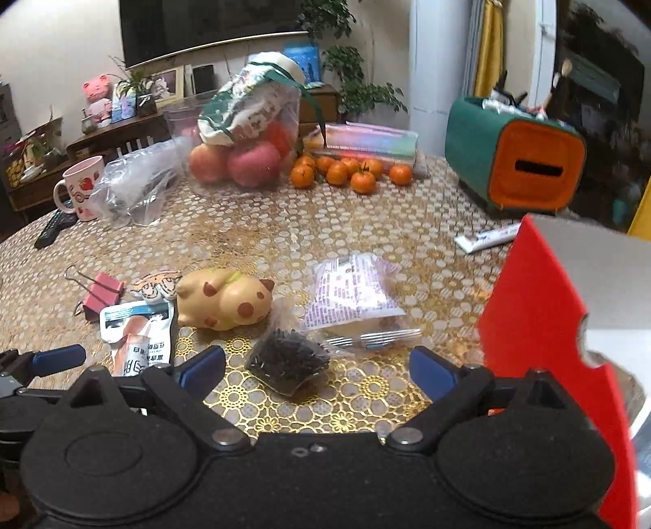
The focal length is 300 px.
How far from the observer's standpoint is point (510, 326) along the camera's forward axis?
0.562 feet

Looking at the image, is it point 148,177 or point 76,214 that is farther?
point 76,214

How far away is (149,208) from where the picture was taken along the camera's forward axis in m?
0.377

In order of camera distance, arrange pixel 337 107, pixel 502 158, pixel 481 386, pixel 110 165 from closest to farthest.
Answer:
pixel 481 386 → pixel 502 158 → pixel 110 165 → pixel 337 107

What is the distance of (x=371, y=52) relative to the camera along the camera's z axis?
1.348 m

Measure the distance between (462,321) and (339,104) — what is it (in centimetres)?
143.0

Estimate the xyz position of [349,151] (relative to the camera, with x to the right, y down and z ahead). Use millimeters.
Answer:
(37, -171, 439)

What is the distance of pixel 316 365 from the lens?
182mm

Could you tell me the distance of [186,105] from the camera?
39.5cm

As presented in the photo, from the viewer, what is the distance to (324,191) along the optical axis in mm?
426

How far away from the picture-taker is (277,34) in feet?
4.342

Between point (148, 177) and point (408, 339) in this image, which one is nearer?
point (408, 339)

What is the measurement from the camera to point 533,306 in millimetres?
145

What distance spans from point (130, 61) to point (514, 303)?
6.924ft

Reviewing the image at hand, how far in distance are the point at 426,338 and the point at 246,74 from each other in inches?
17.32

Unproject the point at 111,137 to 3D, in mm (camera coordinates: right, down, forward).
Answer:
(-1273, -783, 1374)

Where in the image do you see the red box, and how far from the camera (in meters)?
(542,326), 0.132 meters

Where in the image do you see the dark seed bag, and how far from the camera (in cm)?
[289,360], 17.9 cm

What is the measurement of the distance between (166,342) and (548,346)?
25.9cm
